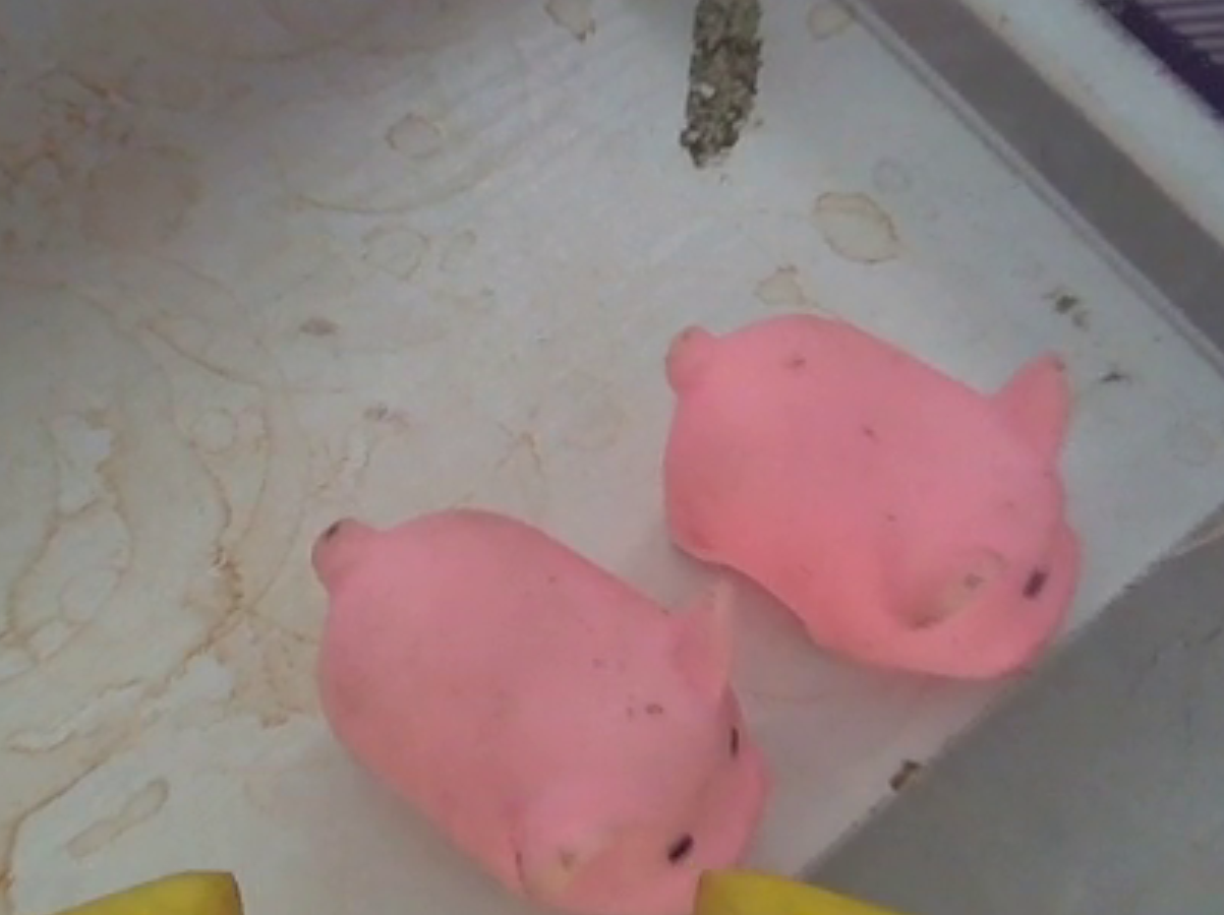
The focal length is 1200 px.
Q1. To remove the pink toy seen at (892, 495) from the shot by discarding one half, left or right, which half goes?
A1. Right

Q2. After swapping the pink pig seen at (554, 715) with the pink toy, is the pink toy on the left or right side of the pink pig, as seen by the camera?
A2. Left

